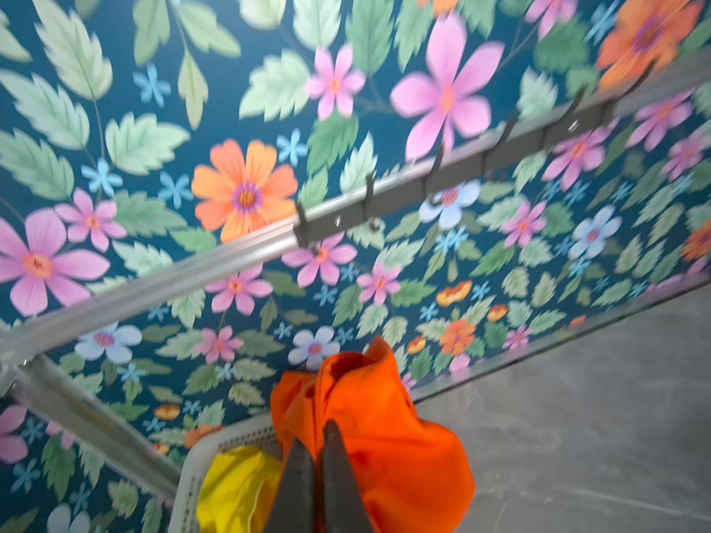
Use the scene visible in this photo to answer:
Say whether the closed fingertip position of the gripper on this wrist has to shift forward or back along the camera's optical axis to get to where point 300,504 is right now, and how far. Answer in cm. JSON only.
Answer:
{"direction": "back", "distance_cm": 3.2}

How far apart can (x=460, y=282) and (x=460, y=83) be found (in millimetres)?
279

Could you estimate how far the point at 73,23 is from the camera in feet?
0.717

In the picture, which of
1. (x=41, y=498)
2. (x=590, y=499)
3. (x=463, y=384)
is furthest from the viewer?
(x=463, y=384)

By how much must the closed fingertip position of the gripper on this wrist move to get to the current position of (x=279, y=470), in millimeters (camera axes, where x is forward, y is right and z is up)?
(363, -110, -249)

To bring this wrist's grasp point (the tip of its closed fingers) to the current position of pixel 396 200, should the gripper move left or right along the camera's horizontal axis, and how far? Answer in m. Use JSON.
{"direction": "right", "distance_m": 0.058}

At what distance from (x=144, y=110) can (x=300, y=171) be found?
160 mm

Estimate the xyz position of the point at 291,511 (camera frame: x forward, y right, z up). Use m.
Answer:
(0.059, -0.013, -0.047)

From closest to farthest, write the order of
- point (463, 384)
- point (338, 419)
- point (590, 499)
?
1. point (338, 419)
2. point (590, 499)
3. point (463, 384)

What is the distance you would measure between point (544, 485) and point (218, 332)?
508 millimetres

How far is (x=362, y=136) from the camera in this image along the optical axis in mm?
344

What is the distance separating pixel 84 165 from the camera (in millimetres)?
267

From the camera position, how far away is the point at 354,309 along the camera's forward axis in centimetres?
47.8

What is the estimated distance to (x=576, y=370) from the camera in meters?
0.566

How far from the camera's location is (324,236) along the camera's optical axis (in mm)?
351

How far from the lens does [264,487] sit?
1.425 feet

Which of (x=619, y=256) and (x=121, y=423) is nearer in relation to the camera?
(x=121, y=423)

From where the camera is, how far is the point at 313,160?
0.339m

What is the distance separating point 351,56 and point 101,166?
27.0 centimetres

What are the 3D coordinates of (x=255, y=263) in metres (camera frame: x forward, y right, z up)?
(0.348, -0.123, 0.003)

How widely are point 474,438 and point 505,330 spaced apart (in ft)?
0.655

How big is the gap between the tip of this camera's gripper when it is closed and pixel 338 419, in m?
0.011

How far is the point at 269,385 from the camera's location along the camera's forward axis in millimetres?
502

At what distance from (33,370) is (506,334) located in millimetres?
759

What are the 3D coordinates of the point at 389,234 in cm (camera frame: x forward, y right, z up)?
(42.8, 4.4, 4.2)

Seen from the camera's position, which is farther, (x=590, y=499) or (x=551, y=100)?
(x=590, y=499)

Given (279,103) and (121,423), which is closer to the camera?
(279,103)
